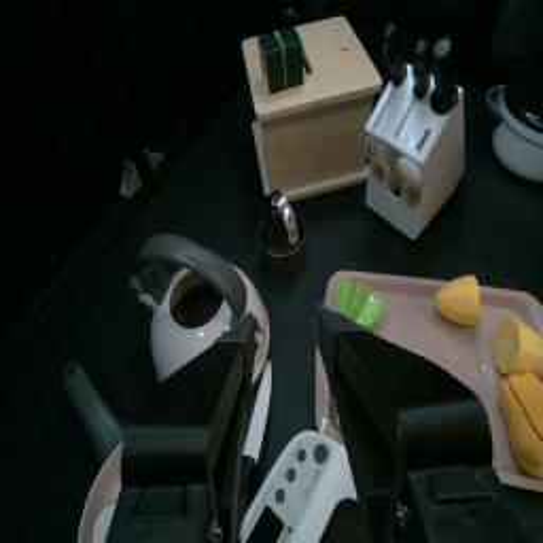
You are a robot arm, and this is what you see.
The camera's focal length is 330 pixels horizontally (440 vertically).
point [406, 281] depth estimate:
0.36 m
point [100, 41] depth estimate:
0.40 m
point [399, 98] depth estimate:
0.34 m
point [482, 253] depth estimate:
0.37 m
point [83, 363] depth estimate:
0.37 m
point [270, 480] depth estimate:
0.27 m
